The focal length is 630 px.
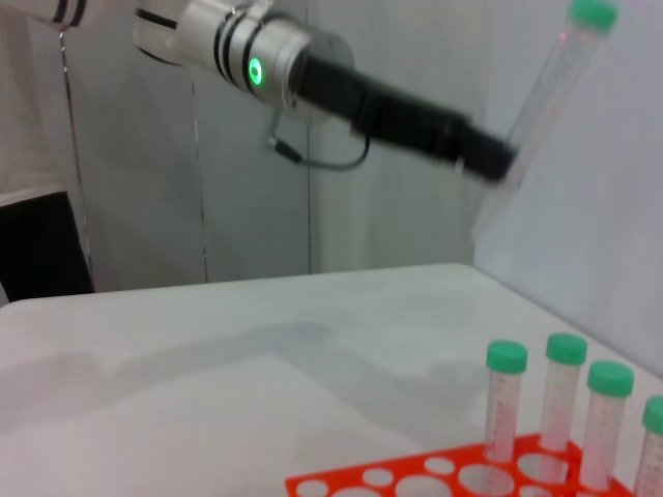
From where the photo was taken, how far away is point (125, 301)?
80.1 cm

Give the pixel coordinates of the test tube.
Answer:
[549,93]

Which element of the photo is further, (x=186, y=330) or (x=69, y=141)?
(x=69, y=141)

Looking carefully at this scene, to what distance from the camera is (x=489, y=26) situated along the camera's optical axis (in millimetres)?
824

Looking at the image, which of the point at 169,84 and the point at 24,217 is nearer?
the point at 24,217

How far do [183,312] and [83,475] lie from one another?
31.0 cm

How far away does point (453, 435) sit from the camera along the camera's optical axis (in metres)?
0.521

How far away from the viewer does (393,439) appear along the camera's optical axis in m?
0.514

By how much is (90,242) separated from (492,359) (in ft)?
4.473

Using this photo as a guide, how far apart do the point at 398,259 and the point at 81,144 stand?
0.791 metres

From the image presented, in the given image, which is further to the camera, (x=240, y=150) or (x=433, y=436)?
(x=240, y=150)

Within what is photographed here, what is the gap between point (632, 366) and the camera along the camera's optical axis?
63.3cm

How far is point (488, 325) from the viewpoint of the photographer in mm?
735

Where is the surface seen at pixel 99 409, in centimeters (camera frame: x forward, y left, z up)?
(55.8, 21.0, -14.1)

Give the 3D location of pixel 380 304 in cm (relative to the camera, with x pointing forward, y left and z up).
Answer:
(79.5, -5.3, -7.0)

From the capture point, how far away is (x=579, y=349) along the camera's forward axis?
373 millimetres

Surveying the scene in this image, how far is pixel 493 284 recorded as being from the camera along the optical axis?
876 millimetres

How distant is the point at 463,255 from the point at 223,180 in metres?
0.828
